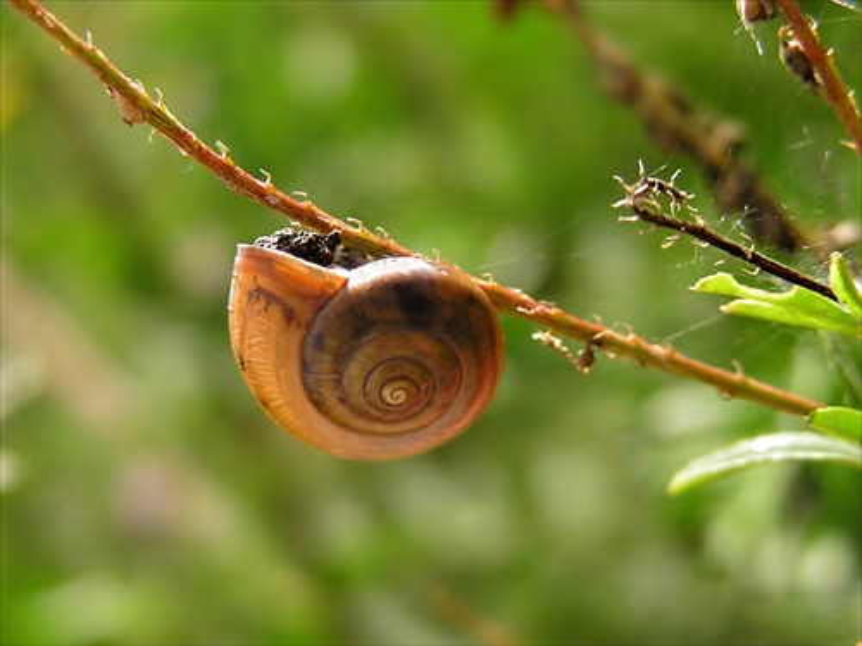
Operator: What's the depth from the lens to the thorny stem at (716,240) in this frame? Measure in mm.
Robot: 100 mm.
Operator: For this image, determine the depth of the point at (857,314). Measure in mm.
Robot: 101 mm.
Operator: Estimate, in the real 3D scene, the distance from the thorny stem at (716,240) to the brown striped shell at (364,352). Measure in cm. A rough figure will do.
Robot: 2 cm.
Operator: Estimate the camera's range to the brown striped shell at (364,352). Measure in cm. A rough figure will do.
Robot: 11 cm.
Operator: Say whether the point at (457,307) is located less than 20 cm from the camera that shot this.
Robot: Yes.
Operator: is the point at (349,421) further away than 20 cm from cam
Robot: No.
